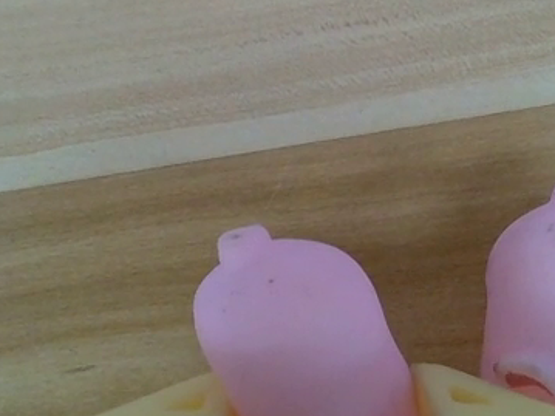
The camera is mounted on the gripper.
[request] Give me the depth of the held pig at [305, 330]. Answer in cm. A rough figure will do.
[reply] 8 centimeters
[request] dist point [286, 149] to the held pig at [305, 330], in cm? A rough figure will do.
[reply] 7 centimeters
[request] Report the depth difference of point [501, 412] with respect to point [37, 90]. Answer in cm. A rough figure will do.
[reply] -8 centimeters
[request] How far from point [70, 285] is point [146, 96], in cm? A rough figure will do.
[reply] 5 centimeters
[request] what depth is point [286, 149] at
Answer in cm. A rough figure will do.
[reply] 14 centimeters
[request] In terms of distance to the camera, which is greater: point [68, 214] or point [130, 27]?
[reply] Point [130, 27]
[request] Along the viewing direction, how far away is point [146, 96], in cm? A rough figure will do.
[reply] 15 centimeters
